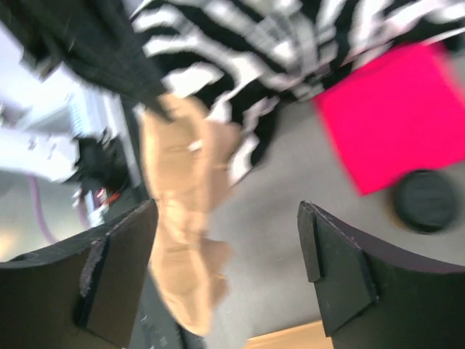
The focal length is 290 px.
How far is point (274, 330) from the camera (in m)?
0.46
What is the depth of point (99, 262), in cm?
8.7
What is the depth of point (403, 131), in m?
0.47
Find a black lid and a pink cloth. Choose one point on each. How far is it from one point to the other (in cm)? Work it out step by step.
Black lid: pixel (425, 196), depth ~ 36.8 cm
Pink cloth: pixel (393, 116), depth ~ 48.1 cm
Gap in the image plane ~ 12.9 cm
Depth gap = 48.1 - 36.8 = 11.3 cm
Distance = sqrt(gap in the image plane**2 + depth gap**2) = sqrt(12.9**2 + 11.3**2) = 17.1 cm
